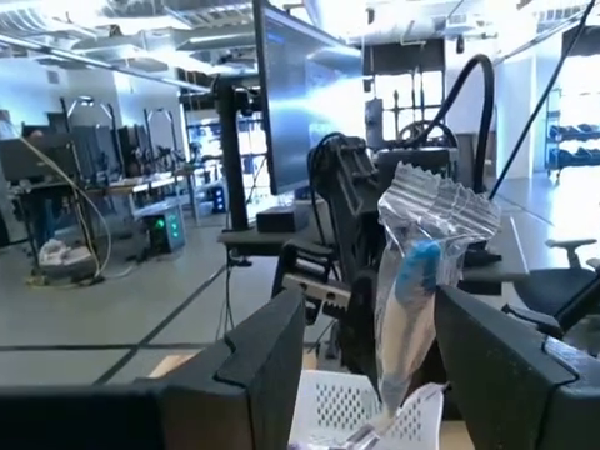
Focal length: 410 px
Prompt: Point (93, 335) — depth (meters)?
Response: 2.91

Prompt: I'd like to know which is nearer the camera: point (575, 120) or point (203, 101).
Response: point (575, 120)

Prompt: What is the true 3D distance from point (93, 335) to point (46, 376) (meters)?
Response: 0.49

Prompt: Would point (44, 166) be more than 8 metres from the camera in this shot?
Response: No

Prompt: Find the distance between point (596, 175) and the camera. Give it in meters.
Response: 4.15

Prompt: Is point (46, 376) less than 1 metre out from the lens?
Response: No

